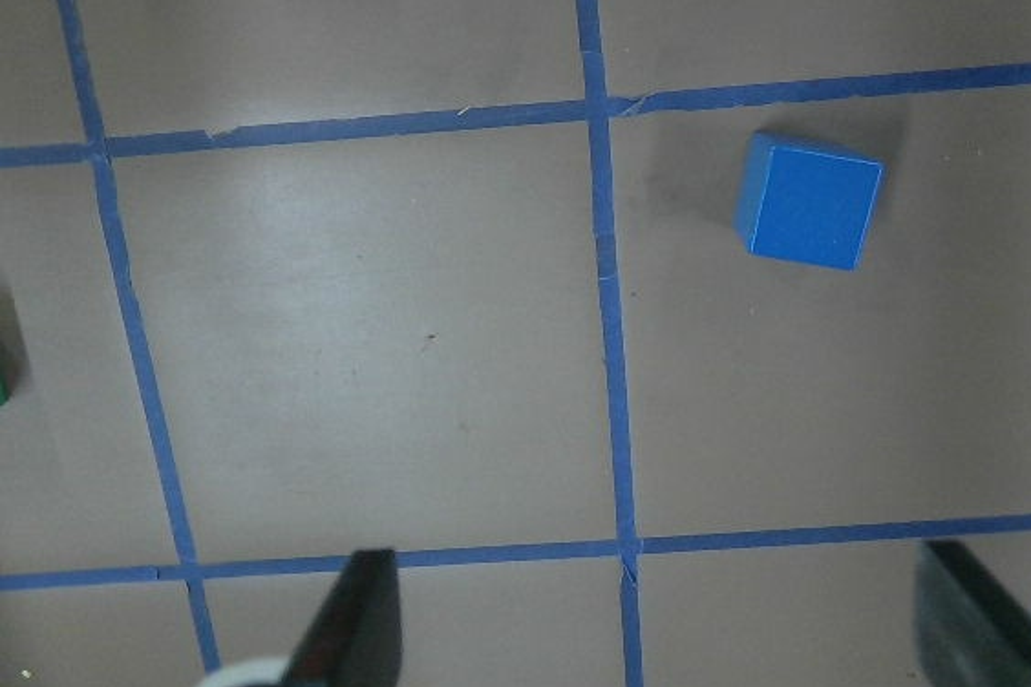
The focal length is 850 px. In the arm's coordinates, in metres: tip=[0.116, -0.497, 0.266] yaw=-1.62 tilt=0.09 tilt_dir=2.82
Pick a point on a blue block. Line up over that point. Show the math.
Blue block: at (810, 192)
Where the gripper would land: (625, 269)
Error right in the picture ≈ 0.079 m
Error up in the picture ≈ 0.043 m
Picture right, in the arm's axes = (cos(yaw), sin(yaw)) = (cos(-1.62), sin(-1.62)) = (-0.049, -0.999)
Picture up, in the arm's axes = (-sin(yaw), cos(yaw)) = (0.999, -0.049)
Move = error right · picture right + error up · picture up = 0.079 · (-0.049, -0.999) + 0.043 · (0.999, -0.049) = (0.039, -0.081) m
Target = tip + move = (0.116, -0.497) + (0.039, -0.081) = (0.155, -0.578) m
Length of the move = √(0.039² + (-0.081)²) = 0.090 m
Lined up already (within 0.02 m)? 0.090 ≥ 0.02, so no
